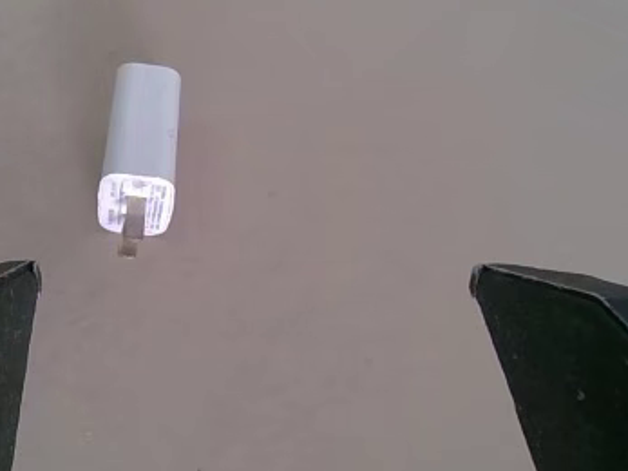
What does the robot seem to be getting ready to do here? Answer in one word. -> Grasping
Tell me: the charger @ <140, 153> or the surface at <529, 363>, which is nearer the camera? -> The surface at <529, 363> is closer.
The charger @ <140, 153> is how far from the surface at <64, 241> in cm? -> About 4.5 centimetres, straight-line.
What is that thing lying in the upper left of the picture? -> It's a white plug-in charger with metal prongs.
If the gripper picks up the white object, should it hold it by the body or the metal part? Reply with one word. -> Body
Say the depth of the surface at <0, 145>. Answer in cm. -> Approximately 25.6 centimetres.
